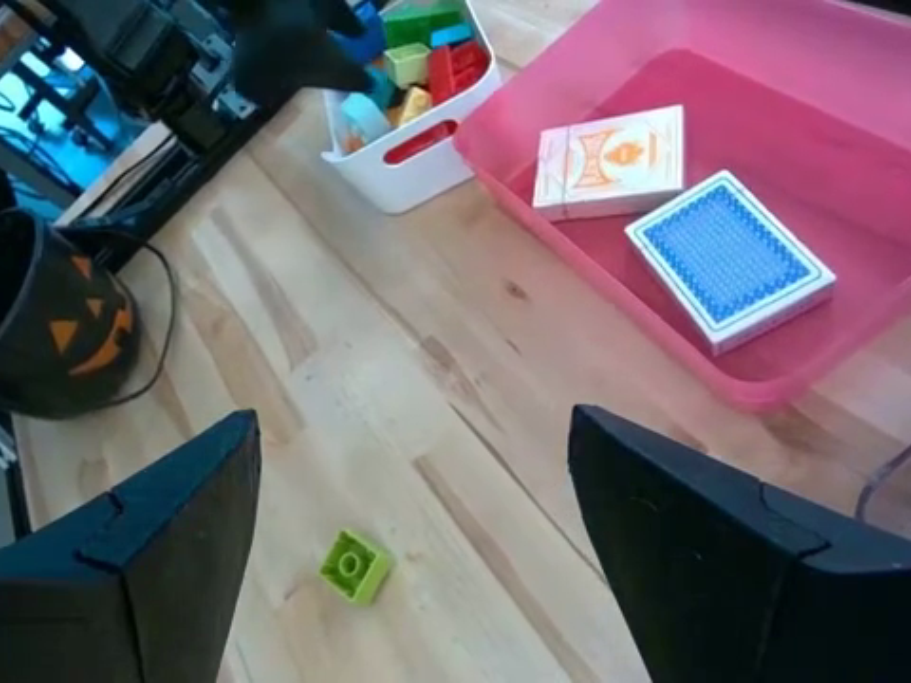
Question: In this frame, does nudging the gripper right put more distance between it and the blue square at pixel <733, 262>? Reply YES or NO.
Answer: NO

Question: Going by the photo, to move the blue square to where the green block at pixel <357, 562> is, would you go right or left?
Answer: left

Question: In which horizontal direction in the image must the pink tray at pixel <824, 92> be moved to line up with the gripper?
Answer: left

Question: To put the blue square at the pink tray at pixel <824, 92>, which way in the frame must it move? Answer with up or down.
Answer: up

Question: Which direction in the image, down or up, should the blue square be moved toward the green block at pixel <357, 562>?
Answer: down

